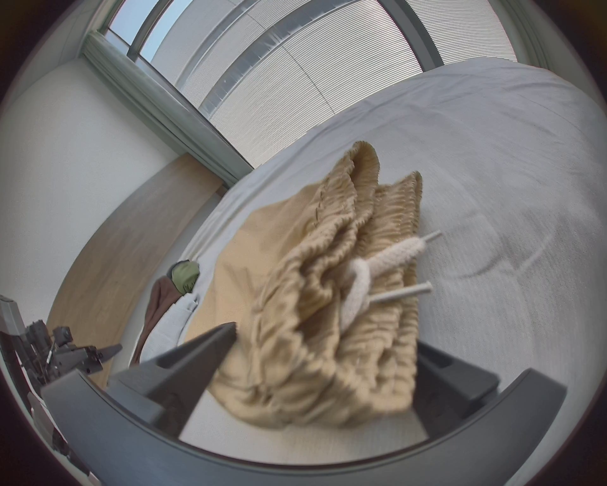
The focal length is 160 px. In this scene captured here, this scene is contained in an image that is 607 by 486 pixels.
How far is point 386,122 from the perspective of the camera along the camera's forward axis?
0.835 feet

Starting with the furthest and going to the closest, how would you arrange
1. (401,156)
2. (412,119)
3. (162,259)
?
(162,259) > (412,119) > (401,156)

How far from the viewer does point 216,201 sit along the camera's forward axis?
1.12 m

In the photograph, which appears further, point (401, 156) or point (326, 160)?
point (326, 160)

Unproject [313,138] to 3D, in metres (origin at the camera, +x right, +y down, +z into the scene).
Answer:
(0.035, -0.355, 0.502)

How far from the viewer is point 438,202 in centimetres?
10.2

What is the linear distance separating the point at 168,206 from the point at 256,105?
32.57 inches

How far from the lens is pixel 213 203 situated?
1.10 m

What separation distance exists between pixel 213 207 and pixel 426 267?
49.97 inches

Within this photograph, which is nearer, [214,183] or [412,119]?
[412,119]

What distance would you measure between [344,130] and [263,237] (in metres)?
0.37

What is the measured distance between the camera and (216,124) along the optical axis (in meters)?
0.92

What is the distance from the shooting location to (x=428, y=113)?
185 millimetres

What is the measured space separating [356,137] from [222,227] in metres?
0.45

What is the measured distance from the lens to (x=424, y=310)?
0.242 feet

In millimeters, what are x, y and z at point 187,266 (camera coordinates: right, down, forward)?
(-299, 62, 371)

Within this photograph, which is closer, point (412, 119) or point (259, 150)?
point (412, 119)

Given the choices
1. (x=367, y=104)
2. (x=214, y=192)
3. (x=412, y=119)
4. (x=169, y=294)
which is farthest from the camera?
(x=214, y=192)

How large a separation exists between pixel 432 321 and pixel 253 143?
1.27m

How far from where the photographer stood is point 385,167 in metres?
0.17

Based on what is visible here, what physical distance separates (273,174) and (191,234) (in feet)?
2.47

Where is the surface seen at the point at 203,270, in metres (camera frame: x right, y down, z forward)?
(-0.262, 0.070, 0.387)

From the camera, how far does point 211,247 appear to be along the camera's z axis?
459 mm
